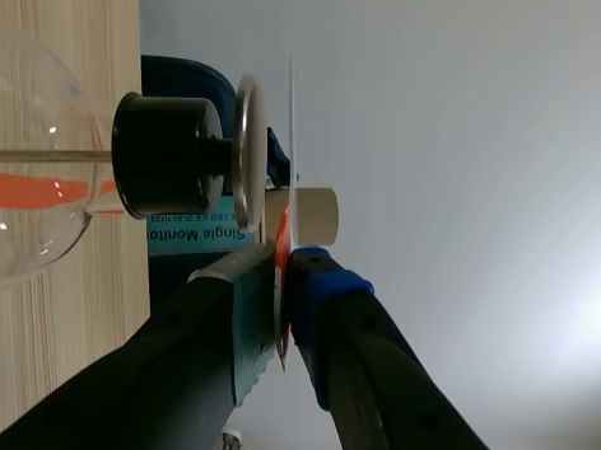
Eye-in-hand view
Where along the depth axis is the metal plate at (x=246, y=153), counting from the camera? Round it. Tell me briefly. That's 5 in.
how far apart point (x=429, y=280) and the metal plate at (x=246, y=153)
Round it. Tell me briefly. I get 52 in.
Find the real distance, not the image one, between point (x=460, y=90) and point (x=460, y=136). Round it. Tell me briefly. About 4 in apart.
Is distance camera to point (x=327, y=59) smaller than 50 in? yes
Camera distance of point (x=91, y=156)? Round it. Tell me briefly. About 6 in.
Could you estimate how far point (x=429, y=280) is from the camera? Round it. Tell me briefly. Close to 55 in.
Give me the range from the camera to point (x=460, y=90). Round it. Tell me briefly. It's roughly 37 in from the lens.
